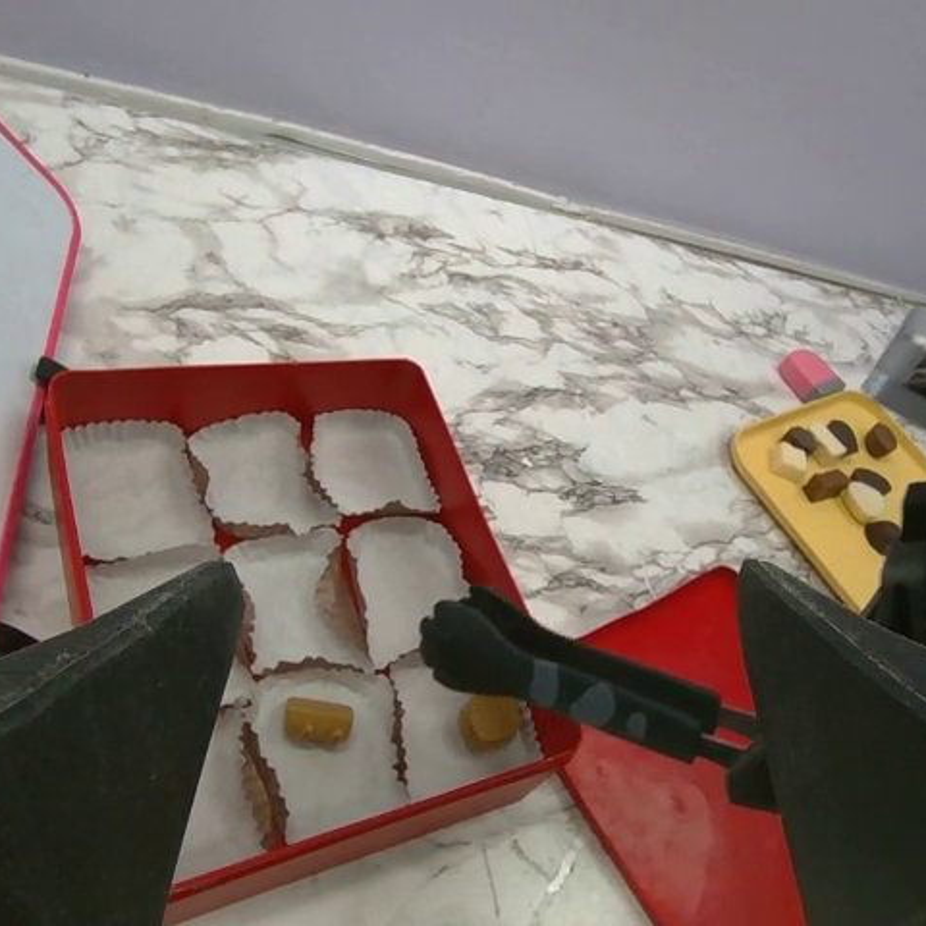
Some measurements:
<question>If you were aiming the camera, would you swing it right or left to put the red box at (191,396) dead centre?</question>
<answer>Left.</answer>
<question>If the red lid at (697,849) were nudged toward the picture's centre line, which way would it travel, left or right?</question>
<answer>Left.</answer>
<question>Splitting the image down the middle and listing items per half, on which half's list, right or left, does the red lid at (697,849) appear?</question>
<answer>Right.</answer>
